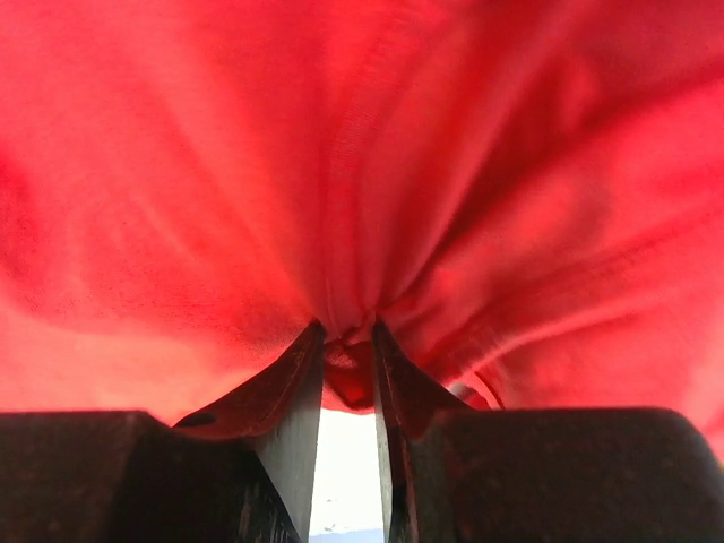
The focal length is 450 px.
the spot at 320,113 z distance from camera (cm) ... 9
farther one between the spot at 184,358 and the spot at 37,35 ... spot at 184,358
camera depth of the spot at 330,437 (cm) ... 22
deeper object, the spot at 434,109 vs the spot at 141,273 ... spot at 141,273
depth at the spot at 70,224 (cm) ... 12
